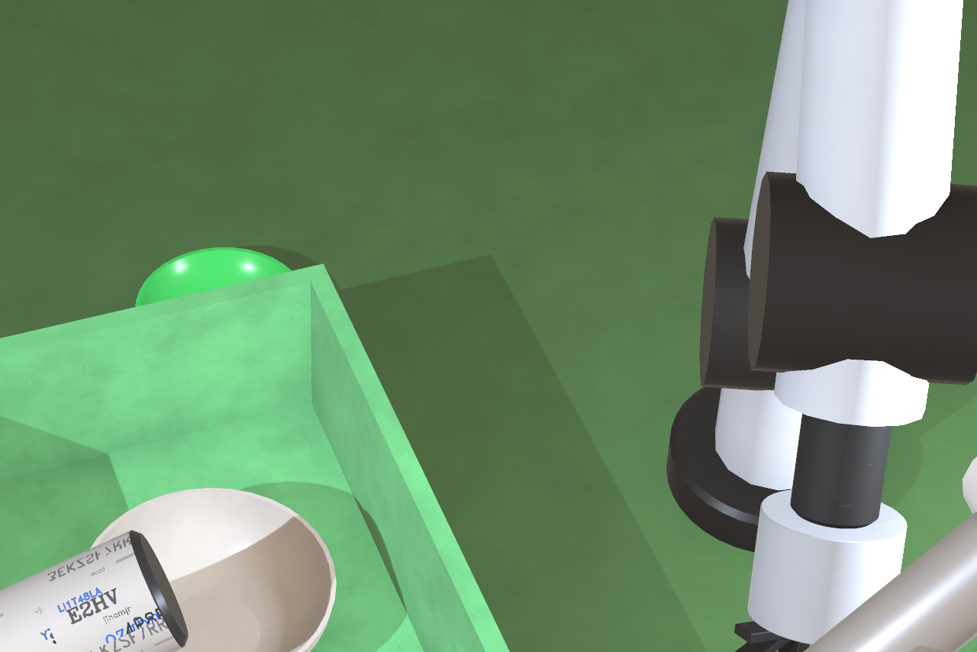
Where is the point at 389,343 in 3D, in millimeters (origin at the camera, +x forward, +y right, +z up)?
(1869, -70, -12)

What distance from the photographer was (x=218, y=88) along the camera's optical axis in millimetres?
2056

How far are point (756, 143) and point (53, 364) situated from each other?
610 mm

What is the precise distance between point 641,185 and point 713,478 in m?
0.326

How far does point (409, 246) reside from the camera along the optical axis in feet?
6.363

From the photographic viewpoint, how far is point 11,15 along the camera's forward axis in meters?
2.108

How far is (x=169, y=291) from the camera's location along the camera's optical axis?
1.878 metres

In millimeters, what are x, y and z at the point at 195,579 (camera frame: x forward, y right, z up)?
(1700, -188, -162)

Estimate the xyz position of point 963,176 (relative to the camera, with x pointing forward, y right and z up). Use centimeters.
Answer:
(201.8, 36.1, 11.3)

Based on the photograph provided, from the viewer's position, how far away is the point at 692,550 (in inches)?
68.72

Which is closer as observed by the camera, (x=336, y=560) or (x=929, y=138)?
(x=929, y=138)

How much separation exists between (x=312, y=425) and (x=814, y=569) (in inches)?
18.72

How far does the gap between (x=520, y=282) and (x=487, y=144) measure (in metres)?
0.151

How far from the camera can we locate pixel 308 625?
165.8 centimetres

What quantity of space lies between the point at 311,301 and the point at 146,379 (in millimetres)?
120

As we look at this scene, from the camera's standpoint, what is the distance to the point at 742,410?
1.706 metres

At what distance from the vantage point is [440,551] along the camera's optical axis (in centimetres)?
158.0

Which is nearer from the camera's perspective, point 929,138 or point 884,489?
point 929,138

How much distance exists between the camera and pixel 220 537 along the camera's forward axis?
1.703 meters

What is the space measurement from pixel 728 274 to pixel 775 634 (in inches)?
10.21
